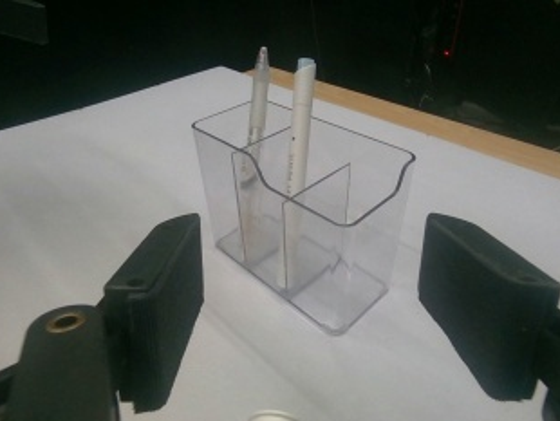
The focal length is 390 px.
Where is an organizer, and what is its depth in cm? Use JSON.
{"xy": [311, 239], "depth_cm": 20.8}
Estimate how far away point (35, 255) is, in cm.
30.9
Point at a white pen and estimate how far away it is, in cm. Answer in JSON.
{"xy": [306, 65], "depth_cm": 24.1}
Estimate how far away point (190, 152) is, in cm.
43.7
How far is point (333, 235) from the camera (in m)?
0.193
